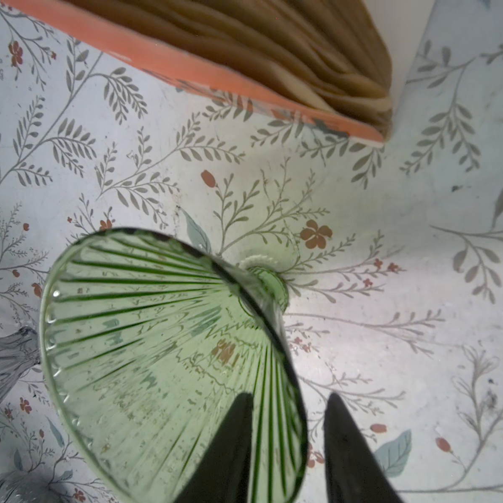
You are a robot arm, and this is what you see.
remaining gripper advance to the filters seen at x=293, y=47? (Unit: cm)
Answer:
1.9
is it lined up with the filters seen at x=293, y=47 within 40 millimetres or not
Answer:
no
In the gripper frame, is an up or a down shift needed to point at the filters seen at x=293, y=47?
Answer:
up
